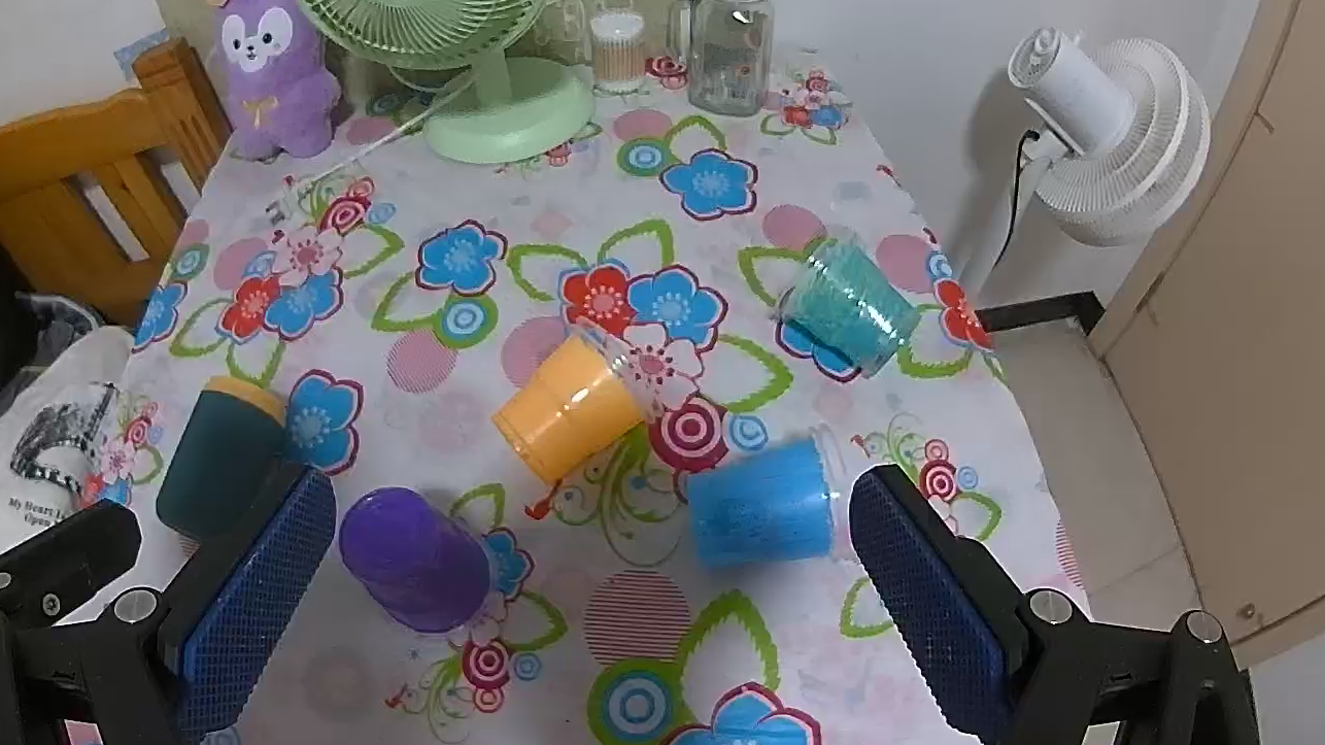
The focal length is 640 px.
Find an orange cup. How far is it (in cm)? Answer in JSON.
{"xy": [575, 406], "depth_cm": 34.9}
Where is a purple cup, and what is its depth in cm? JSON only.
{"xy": [415, 560], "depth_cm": 27.4}
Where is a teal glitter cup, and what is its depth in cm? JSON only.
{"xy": [839, 299], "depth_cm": 38.3}
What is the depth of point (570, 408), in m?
0.349
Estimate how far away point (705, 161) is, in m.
0.568
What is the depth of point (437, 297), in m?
0.486
